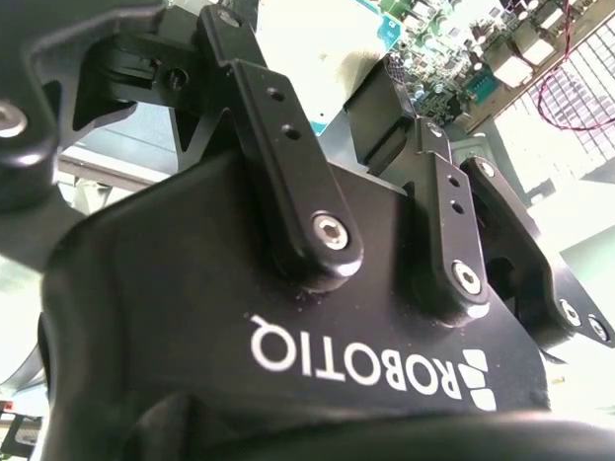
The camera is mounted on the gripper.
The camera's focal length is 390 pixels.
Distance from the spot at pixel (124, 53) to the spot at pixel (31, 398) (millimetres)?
313 mm.
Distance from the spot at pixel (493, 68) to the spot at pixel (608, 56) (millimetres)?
69 mm.
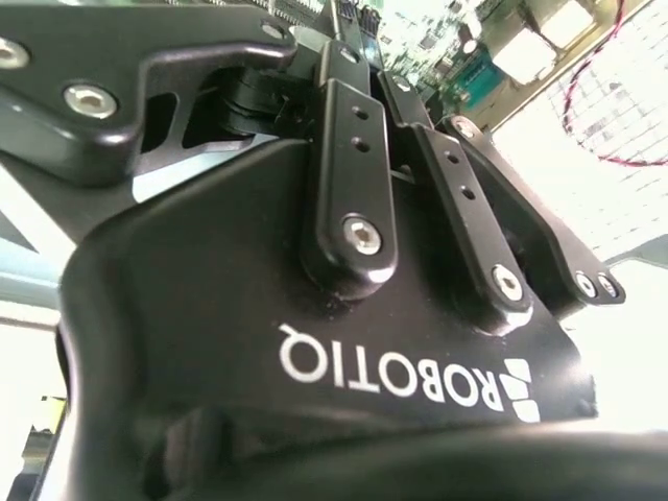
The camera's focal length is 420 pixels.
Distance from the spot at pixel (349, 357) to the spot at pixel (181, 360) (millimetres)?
28 mm.
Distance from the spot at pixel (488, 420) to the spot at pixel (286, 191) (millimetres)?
62 mm.
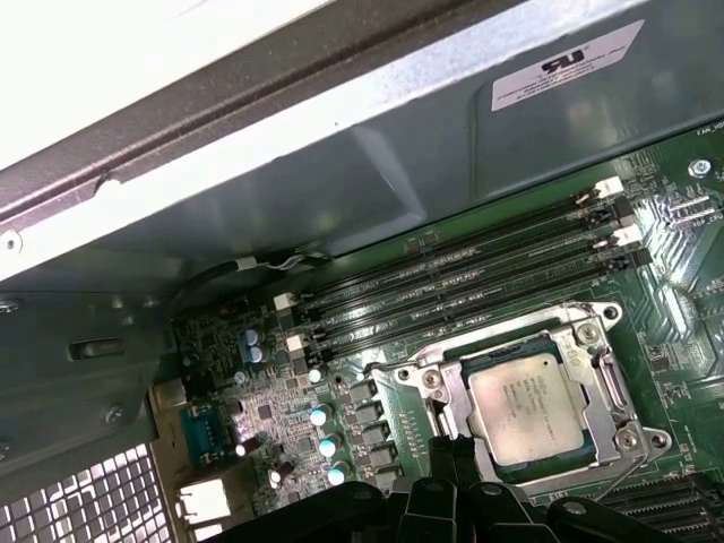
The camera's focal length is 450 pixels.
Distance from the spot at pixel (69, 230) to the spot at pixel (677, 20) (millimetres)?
124 mm.
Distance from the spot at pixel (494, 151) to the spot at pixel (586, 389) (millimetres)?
110 mm.
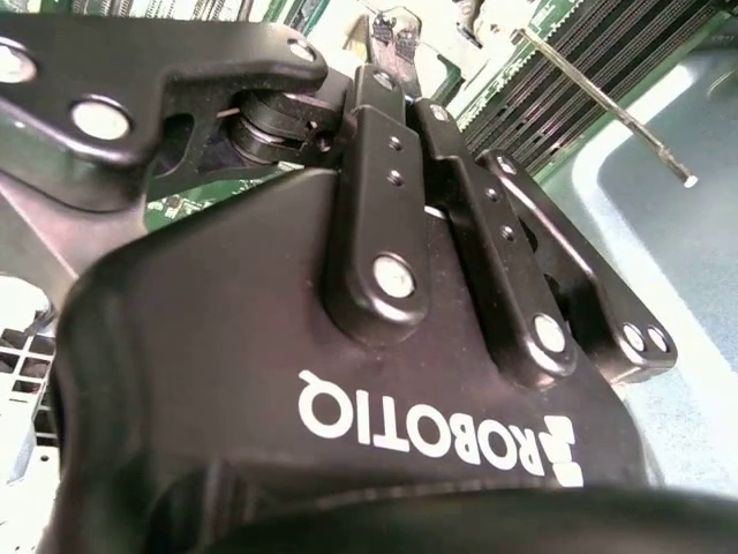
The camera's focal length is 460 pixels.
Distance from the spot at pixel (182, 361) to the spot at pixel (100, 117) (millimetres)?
42 mm.
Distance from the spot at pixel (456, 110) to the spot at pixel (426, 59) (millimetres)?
25 mm.
